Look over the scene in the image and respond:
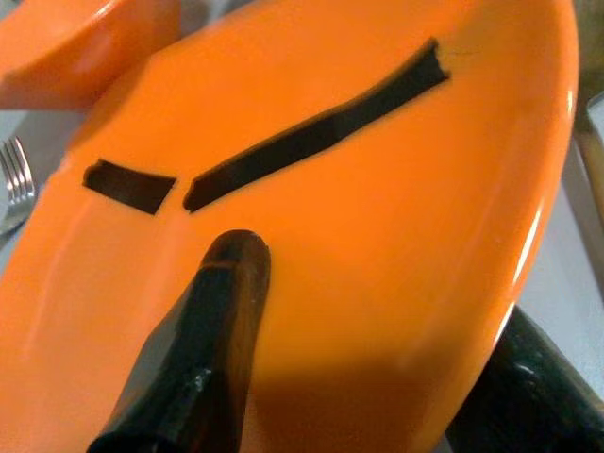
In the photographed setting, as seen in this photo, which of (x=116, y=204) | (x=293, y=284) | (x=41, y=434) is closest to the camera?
(x=293, y=284)

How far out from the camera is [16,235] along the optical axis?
207 mm

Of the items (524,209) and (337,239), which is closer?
(524,209)

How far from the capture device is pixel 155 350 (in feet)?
0.210

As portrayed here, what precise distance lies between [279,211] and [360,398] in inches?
2.17

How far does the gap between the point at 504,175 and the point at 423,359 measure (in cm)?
3.5

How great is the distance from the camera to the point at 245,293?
74 millimetres

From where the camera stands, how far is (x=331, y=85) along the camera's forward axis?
12.4cm

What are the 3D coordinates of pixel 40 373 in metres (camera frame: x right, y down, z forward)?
(-0.096, 0.055, 0.139)

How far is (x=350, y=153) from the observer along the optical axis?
10.6cm

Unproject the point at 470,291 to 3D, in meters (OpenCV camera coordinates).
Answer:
(0.028, 0.012, 0.063)

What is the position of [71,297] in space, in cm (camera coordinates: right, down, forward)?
(-9.2, 3.1, 15.2)

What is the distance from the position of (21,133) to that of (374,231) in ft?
0.934

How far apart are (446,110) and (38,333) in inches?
6.63

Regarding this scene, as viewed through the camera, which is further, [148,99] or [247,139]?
[148,99]

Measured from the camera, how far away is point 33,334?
15.4 cm

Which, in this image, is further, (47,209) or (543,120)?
(47,209)

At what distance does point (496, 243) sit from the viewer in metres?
0.062

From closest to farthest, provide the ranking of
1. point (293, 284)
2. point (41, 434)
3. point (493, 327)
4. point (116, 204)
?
point (493, 327) < point (293, 284) < point (41, 434) < point (116, 204)

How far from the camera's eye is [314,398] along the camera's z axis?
0.076 m

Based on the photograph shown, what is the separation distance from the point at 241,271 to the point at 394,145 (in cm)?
5.1

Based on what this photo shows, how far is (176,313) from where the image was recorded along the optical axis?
68 millimetres
